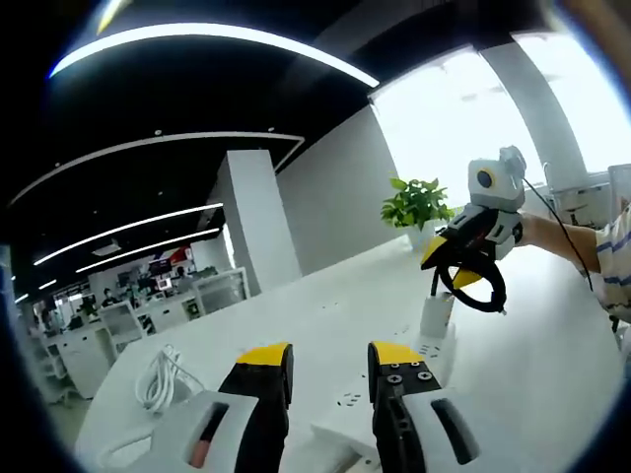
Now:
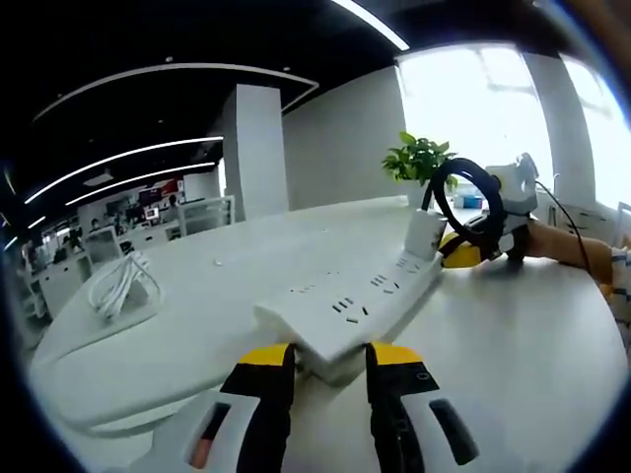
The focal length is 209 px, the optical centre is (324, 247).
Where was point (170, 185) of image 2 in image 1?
[178, 254]
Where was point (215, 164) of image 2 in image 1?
[219, 229]
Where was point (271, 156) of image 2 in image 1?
[272, 218]
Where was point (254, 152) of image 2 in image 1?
[256, 216]
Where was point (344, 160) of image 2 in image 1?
[343, 209]
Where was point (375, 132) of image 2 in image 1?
[366, 176]
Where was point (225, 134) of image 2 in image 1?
[224, 200]
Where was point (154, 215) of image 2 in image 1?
[167, 285]
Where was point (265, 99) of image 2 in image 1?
[256, 161]
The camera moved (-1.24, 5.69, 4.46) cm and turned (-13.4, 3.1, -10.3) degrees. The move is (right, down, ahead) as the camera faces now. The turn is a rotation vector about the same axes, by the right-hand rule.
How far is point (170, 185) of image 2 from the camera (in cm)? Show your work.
Same point in image 1: (178, 254)
Lens distortion: too large to triangulate
Depth ≈ 406.2 cm
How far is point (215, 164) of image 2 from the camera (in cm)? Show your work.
Same point in image 1: (219, 229)
Lens distortion: too large to triangulate
Depth ≈ 466.9 cm
